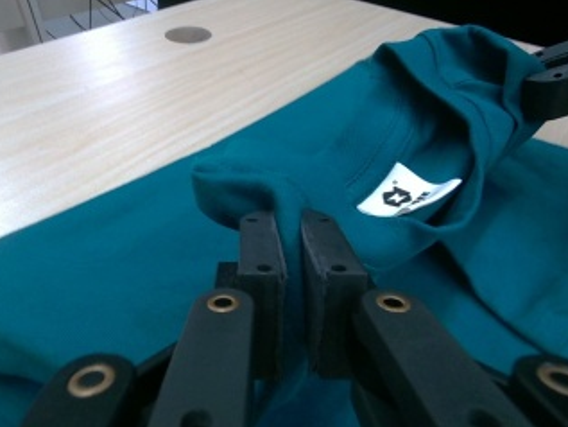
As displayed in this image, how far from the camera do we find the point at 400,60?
179 millimetres

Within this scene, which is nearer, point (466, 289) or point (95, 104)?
point (466, 289)

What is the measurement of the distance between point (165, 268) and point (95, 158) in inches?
4.26

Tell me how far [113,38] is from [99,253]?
0.984 ft

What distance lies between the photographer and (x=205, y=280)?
0.18m

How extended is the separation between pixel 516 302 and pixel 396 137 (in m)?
0.10

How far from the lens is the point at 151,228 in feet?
0.65

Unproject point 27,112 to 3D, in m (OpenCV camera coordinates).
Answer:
(-0.192, -0.076, 0.275)

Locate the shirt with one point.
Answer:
(321, 151)

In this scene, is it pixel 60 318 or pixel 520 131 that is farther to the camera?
pixel 520 131

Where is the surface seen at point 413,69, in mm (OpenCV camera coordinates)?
(56, -63, 175)

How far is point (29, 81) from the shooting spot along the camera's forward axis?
308 mm

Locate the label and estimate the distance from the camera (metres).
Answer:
[409,191], 0.151 metres

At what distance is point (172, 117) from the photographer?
0.930 ft

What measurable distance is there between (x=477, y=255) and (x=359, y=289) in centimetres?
15.3

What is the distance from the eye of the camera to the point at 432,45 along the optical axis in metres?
0.18

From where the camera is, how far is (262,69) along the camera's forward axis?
0.36 meters

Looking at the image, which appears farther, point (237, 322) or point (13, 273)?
point (13, 273)

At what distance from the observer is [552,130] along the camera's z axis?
0.31 m
